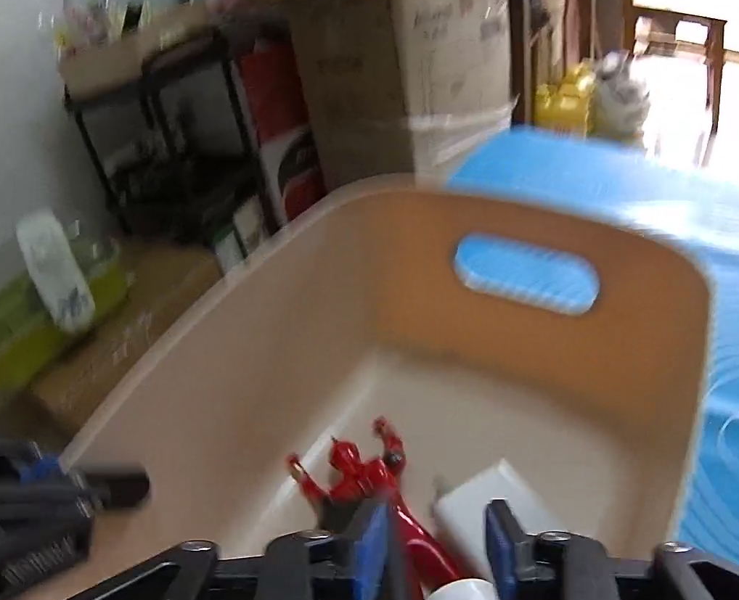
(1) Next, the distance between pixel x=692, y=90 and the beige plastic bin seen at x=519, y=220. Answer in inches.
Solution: 86.9 inches.
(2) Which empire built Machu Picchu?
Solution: The Inca Empire built Machu Picchu.
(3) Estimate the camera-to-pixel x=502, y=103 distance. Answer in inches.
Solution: 44.8 inches.
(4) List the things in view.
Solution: Beige bin, red figure, white block-like object, blue surface, cardboard boxes, black shelf, gripper
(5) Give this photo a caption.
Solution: A gripper reaches into a beige bin holding a red toy figure.
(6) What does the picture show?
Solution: A black gripper is over a beige bin with a red figure and white objects inside, beside a bright blue surface in a cluttered room.
